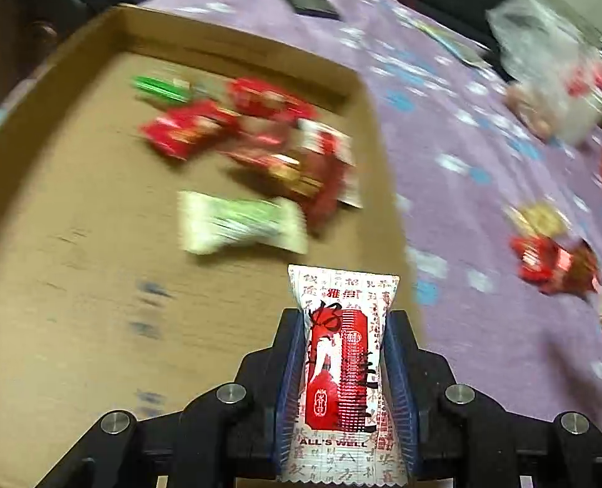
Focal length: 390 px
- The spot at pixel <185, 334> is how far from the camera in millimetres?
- 157 mm or so.
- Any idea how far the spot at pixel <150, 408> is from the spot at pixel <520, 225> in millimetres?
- About 309 mm.
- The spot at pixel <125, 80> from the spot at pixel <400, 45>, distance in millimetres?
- 391 mm
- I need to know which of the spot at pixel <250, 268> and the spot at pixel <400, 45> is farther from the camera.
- I'd go with the spot at pixel <400, 45>.
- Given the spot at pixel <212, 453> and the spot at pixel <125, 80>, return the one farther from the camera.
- The spot at pixel <125, 80> is the farther one.
